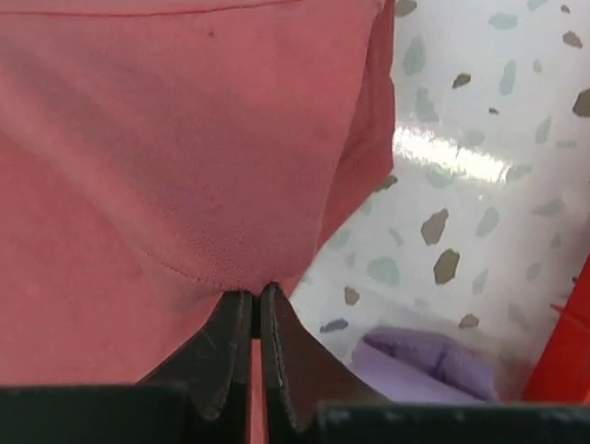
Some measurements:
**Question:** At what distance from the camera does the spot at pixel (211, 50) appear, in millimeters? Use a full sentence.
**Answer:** The camera is separated from the spot at pixel (211, 50) by 249 millimeters.

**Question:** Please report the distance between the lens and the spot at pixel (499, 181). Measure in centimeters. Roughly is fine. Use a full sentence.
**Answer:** From where the picture was taken, the spot at pixel (499, 181) is about 30 centimeters away.

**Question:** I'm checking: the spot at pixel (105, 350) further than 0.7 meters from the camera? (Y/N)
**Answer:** N

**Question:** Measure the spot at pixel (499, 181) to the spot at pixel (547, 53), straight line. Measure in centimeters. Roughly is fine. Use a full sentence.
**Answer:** The distance from the spot at pixel (499, 181) to the spot at pixel (547, 53) is 7 centimeters.

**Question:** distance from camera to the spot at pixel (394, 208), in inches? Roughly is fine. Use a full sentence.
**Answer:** In camera coordinates, the spot at pixel (394, 208) has a depth of 12 inches.

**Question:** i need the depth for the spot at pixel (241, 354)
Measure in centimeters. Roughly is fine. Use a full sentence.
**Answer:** In this image, the depth of the spot at pixel (241, 354) is roughly 9 centimeters.

